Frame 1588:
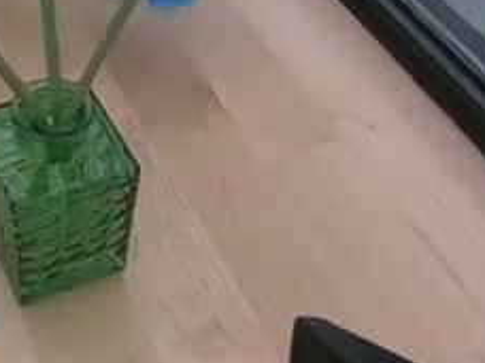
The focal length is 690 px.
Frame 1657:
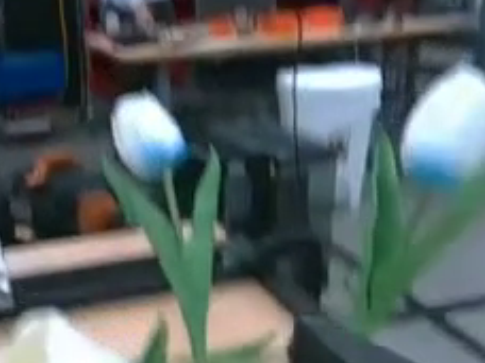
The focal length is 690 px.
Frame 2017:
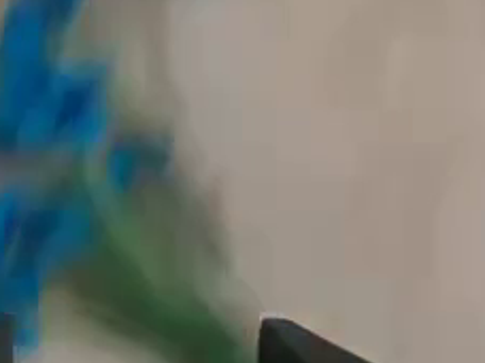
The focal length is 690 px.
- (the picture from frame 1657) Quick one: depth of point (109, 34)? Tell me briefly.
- Point (109, 34) lies at roughly 3379 millimetres from the camera.
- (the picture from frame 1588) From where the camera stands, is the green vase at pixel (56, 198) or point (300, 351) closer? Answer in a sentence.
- Comparing the green vase at pixel (56, 198) and point (300, 351), the smaller distance from the camera belongs to point (300, 351).
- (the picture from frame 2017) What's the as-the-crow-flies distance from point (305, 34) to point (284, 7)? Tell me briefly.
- distance from point (305, 34) to point (284, 7) is roughly 14 millimetres
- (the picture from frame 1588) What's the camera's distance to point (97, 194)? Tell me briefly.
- Point (97, 194) sits 248 millimetres from the camera.
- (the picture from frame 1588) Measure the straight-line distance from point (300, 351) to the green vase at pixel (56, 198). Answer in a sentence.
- The straight-line distance between point (300, 351) and the green vase at pixel (56, 198) is 152 millimetres.
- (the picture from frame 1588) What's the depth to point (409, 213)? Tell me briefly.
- The scene depth at point (409, 213) is 356 millimetres.
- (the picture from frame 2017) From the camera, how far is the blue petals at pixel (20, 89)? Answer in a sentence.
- Along the camera's viewing axis, the blue petals at pixel (20, 89) are 256 millimetres out.
